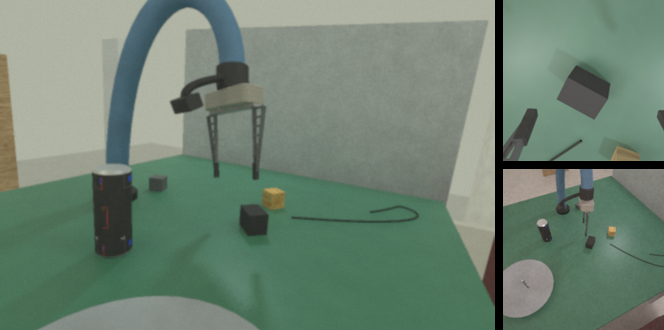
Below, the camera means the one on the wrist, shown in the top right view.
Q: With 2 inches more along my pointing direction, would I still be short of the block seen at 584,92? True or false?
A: true
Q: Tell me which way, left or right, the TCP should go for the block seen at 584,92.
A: left
